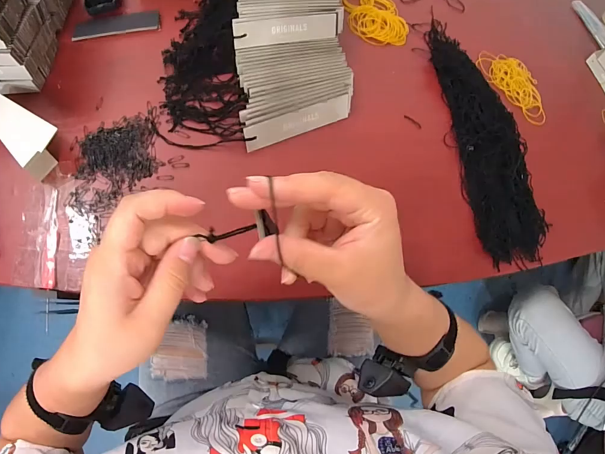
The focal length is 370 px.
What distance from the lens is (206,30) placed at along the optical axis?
414 mm

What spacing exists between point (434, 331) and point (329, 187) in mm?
175

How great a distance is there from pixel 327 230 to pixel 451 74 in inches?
13.31

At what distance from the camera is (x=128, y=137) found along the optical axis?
1.202 feet

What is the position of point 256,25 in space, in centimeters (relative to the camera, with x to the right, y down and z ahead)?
(-4.5, -22.9, 37.3)

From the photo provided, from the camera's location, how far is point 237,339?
22.01 inches

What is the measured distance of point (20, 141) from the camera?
0.983 feet

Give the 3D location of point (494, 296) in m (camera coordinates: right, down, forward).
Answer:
(0.754, 0.286, 1.277)

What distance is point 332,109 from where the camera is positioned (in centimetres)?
39.9

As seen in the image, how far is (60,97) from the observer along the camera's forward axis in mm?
368

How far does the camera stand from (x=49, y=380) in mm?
205

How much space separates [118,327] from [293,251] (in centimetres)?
10.7

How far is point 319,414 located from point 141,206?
23.1 centimetres

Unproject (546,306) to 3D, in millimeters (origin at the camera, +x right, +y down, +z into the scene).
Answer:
(574, 200, 704)

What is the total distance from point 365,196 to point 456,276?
0.805 feet

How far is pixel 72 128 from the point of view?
1.189 feet

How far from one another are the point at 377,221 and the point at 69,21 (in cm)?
51.5

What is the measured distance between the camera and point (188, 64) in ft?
1.308
